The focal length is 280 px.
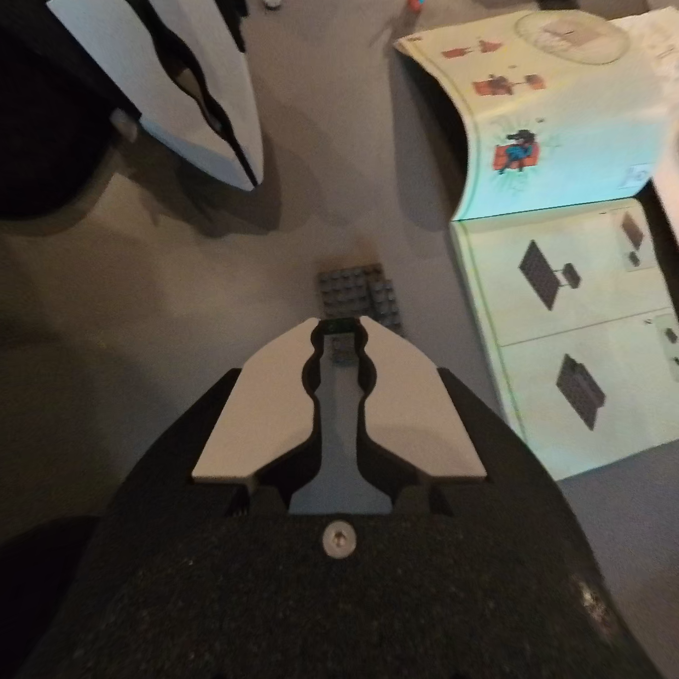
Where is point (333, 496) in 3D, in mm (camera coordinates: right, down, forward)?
(-4, 98, 178)

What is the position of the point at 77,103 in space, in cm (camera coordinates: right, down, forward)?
(-16.4, -14.8, 17.8)

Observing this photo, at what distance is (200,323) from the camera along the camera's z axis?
0.183 m

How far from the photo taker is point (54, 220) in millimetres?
179

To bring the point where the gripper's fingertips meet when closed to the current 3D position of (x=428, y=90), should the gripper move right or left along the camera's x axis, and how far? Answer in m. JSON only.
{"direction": "right", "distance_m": 0.075}

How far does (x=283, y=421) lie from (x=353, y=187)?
197 mm

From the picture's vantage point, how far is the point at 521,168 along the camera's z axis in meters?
0.199

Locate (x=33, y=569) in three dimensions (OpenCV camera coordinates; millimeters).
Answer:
(-145, 109, 135)

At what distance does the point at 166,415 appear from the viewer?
0.171 m

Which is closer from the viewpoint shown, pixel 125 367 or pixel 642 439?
pixel 125 367

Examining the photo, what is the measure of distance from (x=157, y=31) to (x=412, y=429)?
0.204 m

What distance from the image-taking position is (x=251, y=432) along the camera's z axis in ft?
0.240

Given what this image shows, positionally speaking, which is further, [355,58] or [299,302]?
[355,58]

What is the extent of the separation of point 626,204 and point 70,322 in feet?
1.396

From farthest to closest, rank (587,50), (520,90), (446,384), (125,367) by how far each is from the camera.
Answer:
(587,50)
(520,90)
(125,367)
(446,384)

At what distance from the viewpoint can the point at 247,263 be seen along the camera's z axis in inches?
7.63

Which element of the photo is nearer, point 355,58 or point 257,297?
point 257,297

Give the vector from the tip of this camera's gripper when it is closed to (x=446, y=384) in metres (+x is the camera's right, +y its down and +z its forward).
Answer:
(0.033, 0.023, -0.056)

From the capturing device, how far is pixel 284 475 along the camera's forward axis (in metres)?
0.068

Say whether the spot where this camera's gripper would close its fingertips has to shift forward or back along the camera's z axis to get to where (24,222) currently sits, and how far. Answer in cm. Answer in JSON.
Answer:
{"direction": "forward", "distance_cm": 3.2}

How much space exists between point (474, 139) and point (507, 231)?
73 mm

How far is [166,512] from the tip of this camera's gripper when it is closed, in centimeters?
10.3

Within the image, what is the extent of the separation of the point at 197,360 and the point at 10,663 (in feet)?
0.497

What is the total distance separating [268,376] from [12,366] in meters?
0.179

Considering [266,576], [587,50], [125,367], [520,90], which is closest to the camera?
[266,576]

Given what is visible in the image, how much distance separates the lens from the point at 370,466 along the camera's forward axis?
0.239 ft

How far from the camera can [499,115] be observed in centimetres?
18.9
